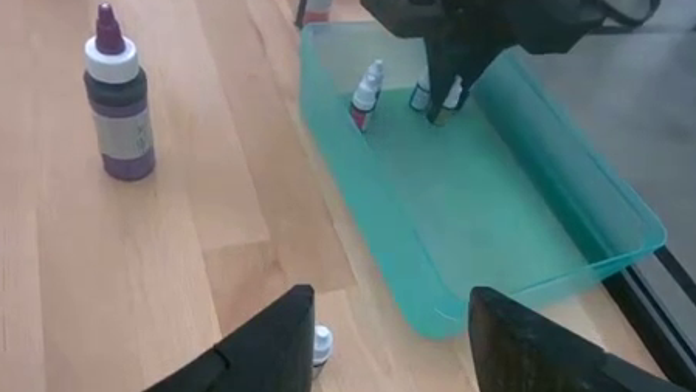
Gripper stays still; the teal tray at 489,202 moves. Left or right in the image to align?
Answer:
Left
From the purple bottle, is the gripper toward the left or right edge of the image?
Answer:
Right
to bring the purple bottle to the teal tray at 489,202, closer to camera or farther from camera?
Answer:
Farther
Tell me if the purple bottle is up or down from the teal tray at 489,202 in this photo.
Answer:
Up
